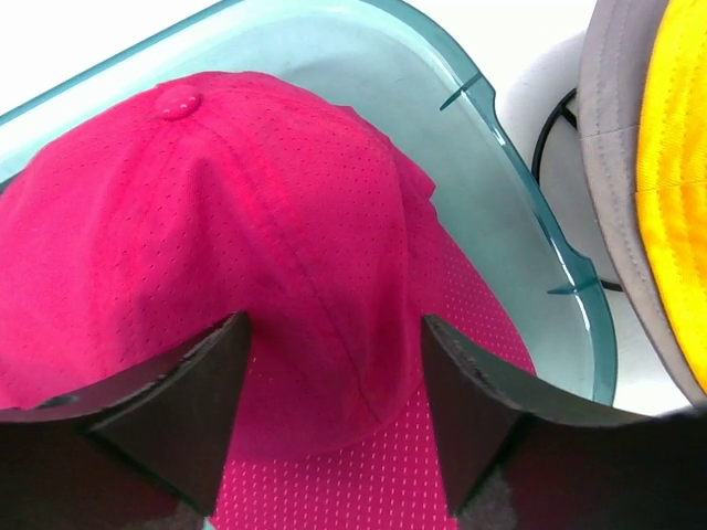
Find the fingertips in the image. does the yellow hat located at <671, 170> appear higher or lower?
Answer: Higher
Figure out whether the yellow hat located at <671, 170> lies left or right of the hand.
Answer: Right
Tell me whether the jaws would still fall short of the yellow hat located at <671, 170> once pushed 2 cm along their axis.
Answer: Yes
